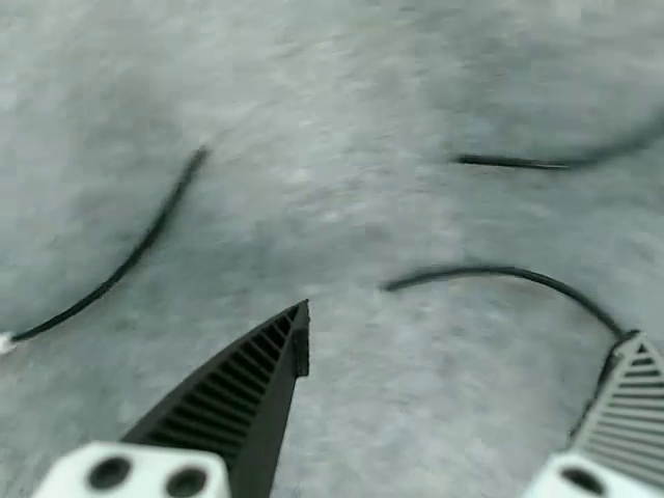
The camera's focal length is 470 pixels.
i need the depth for point (268, 280)
(in inches) Roughly is fine. Spell it out. Answer: Eight inches
i need the depth for point (597, 468)
(in inches) Roughly is fine. Spell it out. Answer: Three inches
i need the depth for point (154, 475)
(in inches) Roughly is fine. Spell it out. Answer: Three inches
i need the depth for point (85, 174)
(in inches) Roughly is fine. Spell it out. Answer: Nine inches
i need the depth for point (445, 230)
(in inches) Roughly is fine. Spell it out. Answer: Eight inches
